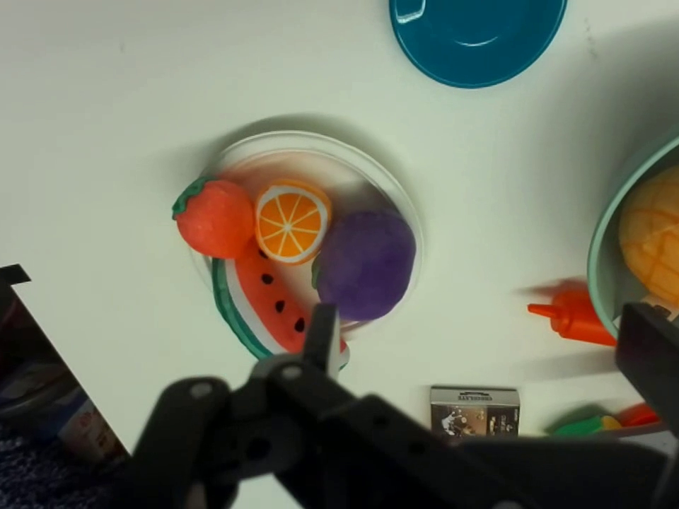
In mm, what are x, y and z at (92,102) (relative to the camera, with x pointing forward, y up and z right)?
(377, 107, -172)

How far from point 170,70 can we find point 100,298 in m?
0.219

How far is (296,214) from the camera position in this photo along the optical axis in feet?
1.140

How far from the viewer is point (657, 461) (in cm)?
8.6

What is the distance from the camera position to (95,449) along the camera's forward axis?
2.885 feet

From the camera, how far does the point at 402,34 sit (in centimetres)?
30.7

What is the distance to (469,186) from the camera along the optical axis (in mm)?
353

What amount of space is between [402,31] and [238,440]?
10.47 inches

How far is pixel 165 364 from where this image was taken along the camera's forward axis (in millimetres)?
497

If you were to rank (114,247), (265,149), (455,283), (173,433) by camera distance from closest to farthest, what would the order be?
(173,433), (265,149), (455,283), (114,247)

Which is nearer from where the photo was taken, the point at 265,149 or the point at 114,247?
the point at 265,149

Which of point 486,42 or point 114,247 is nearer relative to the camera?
point 486,42

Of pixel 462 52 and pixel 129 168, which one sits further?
pixel 129 168

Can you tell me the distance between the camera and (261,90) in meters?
0.349

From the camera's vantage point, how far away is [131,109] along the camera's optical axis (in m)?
0.374

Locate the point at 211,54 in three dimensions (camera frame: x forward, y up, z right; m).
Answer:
(0.344, 0.130, -0.082)

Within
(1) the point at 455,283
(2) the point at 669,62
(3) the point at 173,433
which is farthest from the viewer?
(1) the point at 455,283

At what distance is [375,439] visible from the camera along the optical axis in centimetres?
8.7

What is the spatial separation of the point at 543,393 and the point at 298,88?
1.037 feet

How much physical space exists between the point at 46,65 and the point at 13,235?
0.508 ft

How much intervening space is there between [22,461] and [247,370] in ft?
1.656

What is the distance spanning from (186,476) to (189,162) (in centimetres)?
32.7

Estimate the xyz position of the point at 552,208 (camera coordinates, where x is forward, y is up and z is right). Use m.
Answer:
(0.350, 0.032, 0.148)
